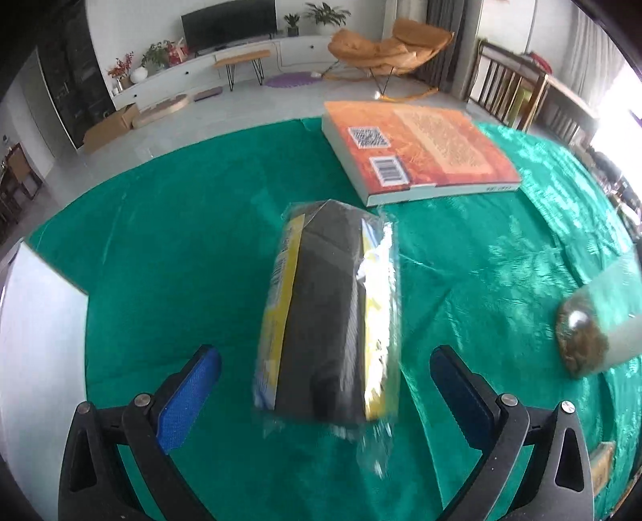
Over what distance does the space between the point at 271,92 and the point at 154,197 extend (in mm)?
1947

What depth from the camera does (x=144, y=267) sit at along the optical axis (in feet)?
0.54

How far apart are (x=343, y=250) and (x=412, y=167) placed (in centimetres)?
13.1

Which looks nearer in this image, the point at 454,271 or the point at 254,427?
the point at 254,427

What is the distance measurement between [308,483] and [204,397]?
0.254 ft

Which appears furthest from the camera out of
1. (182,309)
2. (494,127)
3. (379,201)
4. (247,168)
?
(494,127)

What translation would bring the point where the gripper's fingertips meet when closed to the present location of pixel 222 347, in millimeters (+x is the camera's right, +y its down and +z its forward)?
(-62, 10, 7)

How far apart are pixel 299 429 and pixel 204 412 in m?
0.06

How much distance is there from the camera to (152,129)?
1.43m

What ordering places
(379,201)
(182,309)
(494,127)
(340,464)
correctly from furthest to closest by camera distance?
(494,127)
(379,201)
(182,309)
(340,464)

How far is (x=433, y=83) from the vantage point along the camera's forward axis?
1.66m

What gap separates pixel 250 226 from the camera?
0.596 ft

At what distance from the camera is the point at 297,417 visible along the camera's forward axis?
0.08 metres

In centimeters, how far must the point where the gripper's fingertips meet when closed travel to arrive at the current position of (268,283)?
5.5

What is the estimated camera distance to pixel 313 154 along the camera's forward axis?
22.5 cm

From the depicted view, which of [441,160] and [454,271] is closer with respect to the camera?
[454,271]

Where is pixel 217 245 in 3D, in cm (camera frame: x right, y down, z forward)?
(-8.1, -2.2, 17.4)

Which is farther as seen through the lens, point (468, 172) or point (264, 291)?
point (468, 172)

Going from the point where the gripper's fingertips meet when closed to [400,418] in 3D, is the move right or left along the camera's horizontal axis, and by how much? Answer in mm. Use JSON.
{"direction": "right", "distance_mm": 43}

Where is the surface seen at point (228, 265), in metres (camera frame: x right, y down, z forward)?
(-0.068, -0.006, 0.166)

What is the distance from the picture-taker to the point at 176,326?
14.3 centimetres

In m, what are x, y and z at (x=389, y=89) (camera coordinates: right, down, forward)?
(0.527, -1.509, 1.545)

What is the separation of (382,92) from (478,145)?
1816 mm

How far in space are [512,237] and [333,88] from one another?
197.2cm

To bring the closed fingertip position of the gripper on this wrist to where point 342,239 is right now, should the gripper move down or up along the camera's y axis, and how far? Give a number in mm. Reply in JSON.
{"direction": "up", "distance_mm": 50}

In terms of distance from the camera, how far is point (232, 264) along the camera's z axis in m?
0.17

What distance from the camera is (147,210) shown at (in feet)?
0.64
